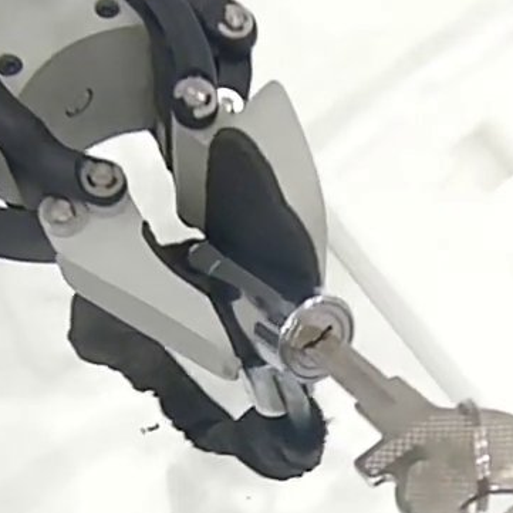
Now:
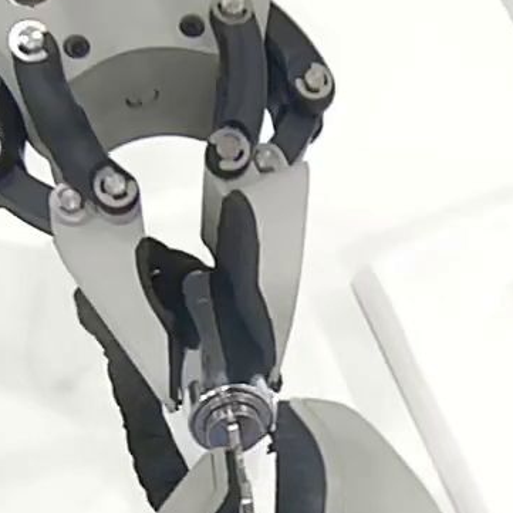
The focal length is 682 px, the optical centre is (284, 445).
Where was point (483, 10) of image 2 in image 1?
out of view
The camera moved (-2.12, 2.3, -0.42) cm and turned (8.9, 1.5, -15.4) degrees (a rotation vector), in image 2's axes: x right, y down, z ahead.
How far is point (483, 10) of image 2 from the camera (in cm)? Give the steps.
Same point in image 1: out of view, so can't triangulate
Depth by eye: about 52.2 cm
